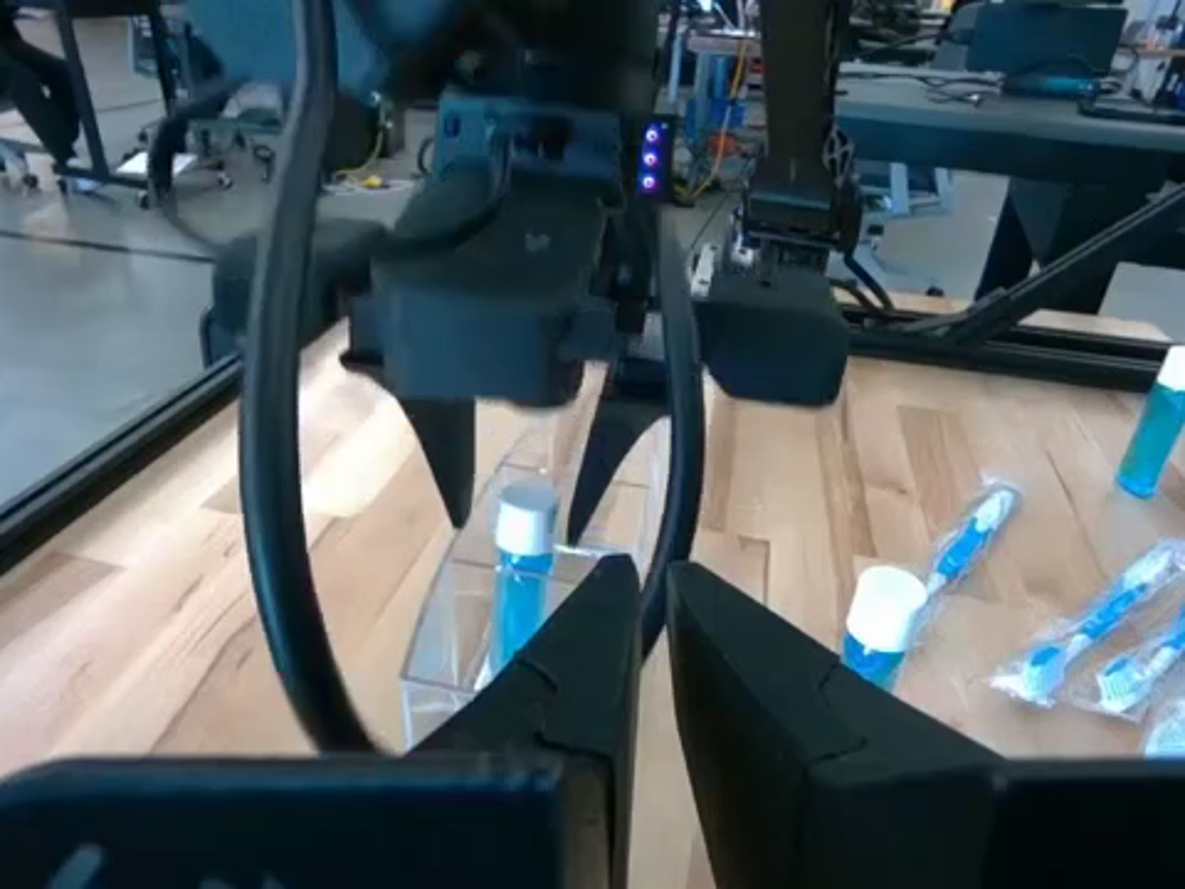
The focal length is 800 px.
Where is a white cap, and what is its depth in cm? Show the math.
Location: (887, 601)
Endpoints: (875, 647), (898, 568)
Size in pixels = sqrt((898 - 875)^2 + (647 - 568)^2) = 82 px
Physical size ≈ 2.7 cm
Depth = focal length * physical size / size in pixels = 800 * 2.7 / 82 = 26.3 cm
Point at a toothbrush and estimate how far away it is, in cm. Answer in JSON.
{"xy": [1129, 677], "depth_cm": 33.1}
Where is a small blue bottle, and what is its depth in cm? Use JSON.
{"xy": [1183, 371], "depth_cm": 42.9}
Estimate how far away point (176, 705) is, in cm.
28.1
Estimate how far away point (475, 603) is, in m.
0.34
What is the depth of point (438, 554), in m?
0.37
